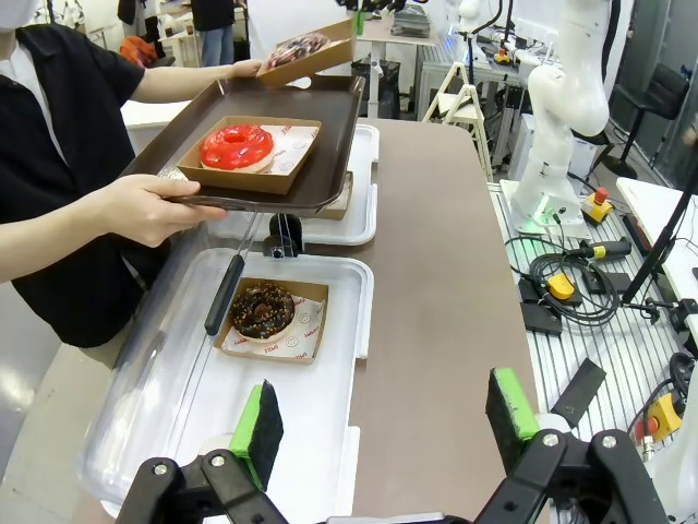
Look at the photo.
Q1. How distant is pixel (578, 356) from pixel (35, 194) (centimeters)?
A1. I get 104.7 centimeters.

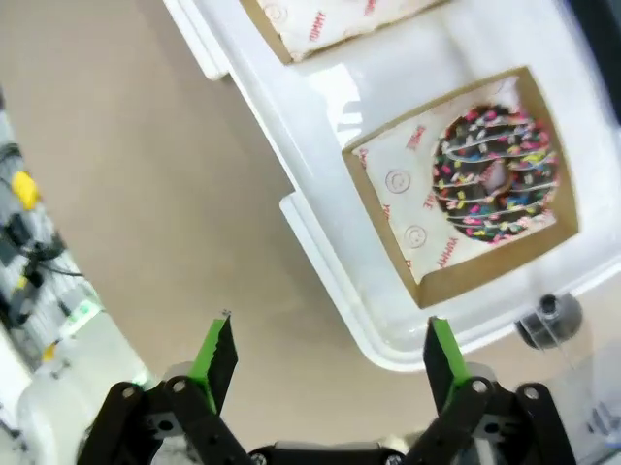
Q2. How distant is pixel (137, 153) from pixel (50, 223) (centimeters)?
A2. I get 37.3 centimeters.

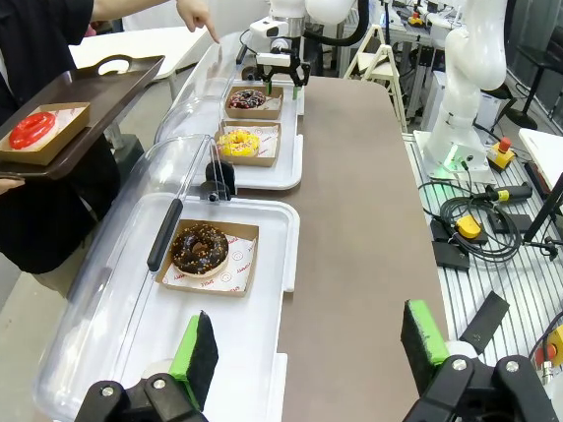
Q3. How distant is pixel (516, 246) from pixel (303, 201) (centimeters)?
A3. I get 60.7 centimeters.

